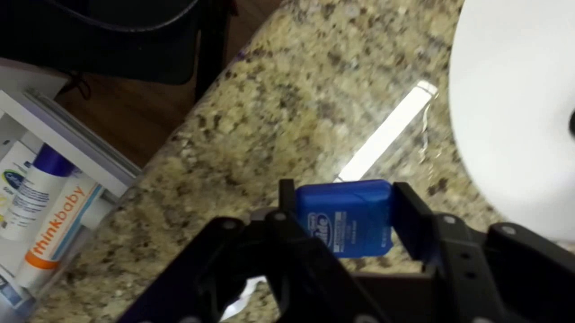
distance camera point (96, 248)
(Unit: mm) 282 mm
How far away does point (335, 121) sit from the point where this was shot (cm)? 28.0 cm
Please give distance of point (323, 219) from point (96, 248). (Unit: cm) 22.4 cm
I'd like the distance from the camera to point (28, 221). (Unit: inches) 14.1 in
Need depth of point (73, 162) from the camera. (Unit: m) 0.346 m
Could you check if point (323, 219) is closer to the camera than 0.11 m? Nope
